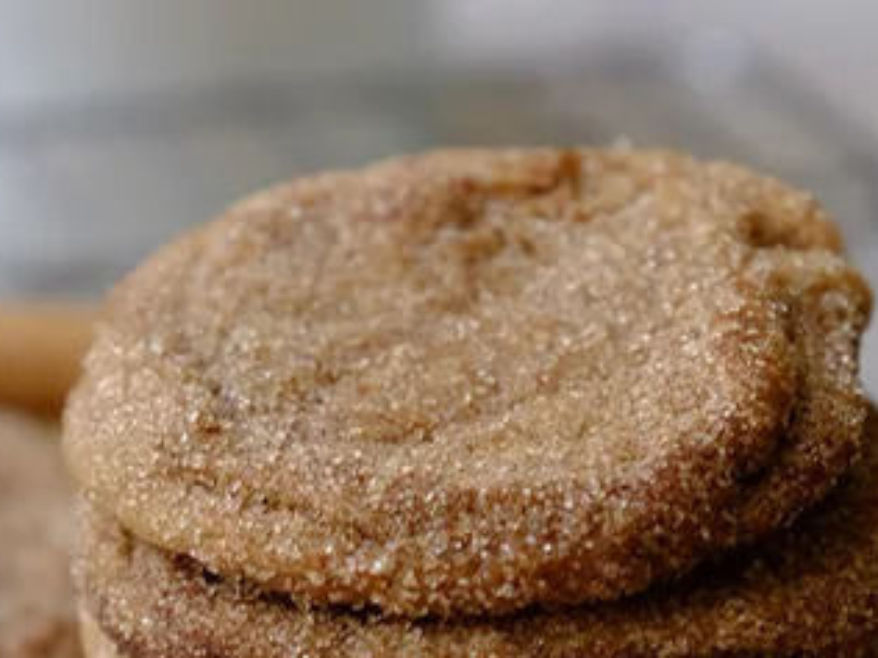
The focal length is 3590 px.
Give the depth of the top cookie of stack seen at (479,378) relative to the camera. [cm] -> 32.8 cm
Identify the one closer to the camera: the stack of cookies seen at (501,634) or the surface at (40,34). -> the stack of cookies seen at (501,634)
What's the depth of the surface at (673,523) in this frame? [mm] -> 307 mm
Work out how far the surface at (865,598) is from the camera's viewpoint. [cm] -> 31.8 cm
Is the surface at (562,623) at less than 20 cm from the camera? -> nope
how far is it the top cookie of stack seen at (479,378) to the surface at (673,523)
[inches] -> 1.2 in
